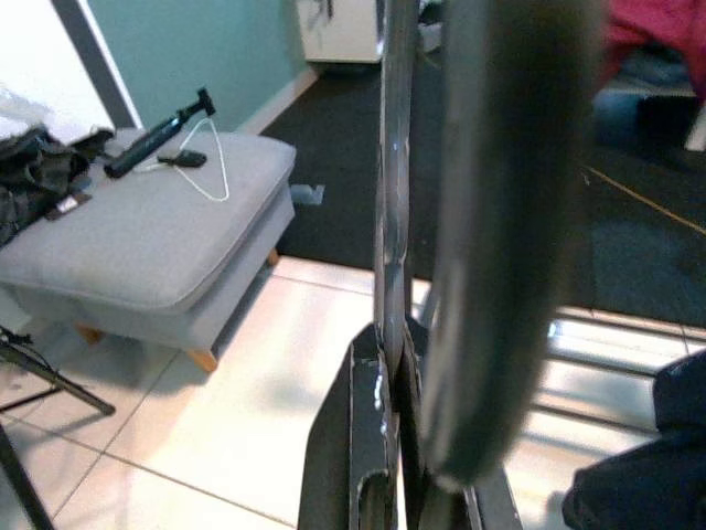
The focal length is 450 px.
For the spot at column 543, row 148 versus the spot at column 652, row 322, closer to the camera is the spot at column 543, row 148.
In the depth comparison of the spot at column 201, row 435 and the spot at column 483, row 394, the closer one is the spot at column 483, row 394.
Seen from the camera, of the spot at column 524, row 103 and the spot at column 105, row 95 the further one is the spot at column 105, row 95.
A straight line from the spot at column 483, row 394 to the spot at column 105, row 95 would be 124.1cm long.
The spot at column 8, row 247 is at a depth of 76.8cm.
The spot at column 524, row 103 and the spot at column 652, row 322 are 105.0cm apart.
